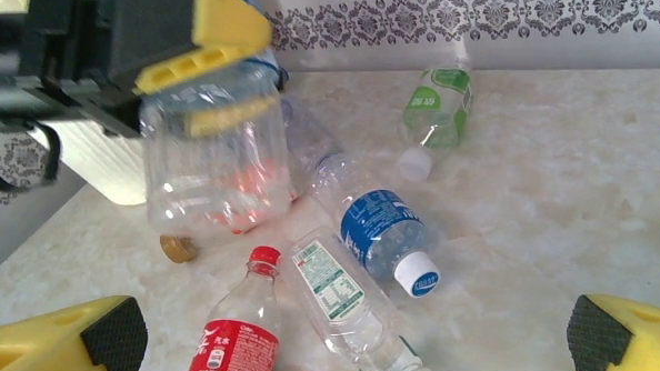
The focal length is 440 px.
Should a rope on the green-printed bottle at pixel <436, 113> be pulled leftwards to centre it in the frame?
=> Yes.
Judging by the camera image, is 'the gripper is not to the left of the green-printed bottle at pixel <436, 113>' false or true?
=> False.
